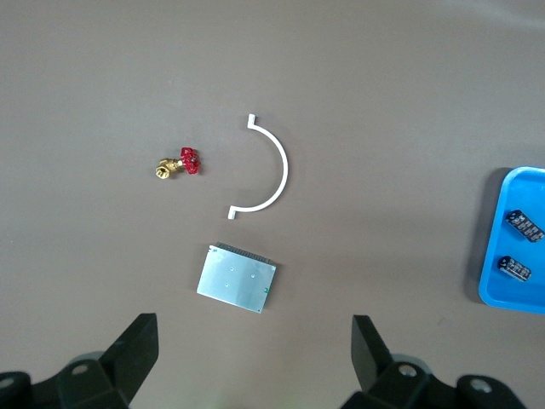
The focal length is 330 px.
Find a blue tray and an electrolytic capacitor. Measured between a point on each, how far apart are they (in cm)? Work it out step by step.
Blue tray: pixel (523, 187), depth ≈ 60.4 cm
Electrolytic capacitor: pixel (507, 264), depth ≈ 59.4 cm
Gap in the image plane ≈ 14.6 cm
Depth gap = 60.4 - 59.4 = 1.0 cm
Distance = √(gap in the image plane² + depth gap²) = √(14.6² + 1.0²) = 14.6 cm
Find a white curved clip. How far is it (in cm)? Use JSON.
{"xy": [233, 209], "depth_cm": 61.9}
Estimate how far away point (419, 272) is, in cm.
63.8
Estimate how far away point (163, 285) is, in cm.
66.9
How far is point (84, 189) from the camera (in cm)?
65.4
